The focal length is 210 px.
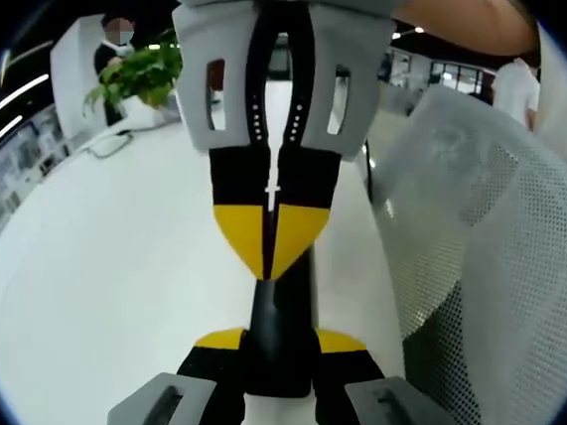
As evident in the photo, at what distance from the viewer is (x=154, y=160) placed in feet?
1.117

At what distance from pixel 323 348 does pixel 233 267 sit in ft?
0.346

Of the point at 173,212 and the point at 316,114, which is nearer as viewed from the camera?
the point at 316,114

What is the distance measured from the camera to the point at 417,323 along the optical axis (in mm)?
139

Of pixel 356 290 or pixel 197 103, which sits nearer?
pixel 197 103

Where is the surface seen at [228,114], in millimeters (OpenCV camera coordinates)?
(-20, -36, 70)

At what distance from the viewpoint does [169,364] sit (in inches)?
3.94

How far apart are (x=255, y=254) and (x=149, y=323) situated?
0.115 metres

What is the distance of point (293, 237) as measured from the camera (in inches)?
3.69

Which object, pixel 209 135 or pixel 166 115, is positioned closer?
pixel 209 135

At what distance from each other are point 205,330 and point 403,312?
0.548ft

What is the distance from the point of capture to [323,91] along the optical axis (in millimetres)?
66

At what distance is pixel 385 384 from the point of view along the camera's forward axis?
0.046 metres

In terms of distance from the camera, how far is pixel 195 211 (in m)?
0.222

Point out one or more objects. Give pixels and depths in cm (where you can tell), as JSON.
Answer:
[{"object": "remote", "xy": [277, 330], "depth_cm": 11.6}, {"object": "mesh chair", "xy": [481, 256]}, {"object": "plant", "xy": [136, 71], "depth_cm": 37.1}]

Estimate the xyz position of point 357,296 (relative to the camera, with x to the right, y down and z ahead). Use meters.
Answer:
(0.055, 0.061, 0.139)

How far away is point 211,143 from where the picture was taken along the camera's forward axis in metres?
0.074
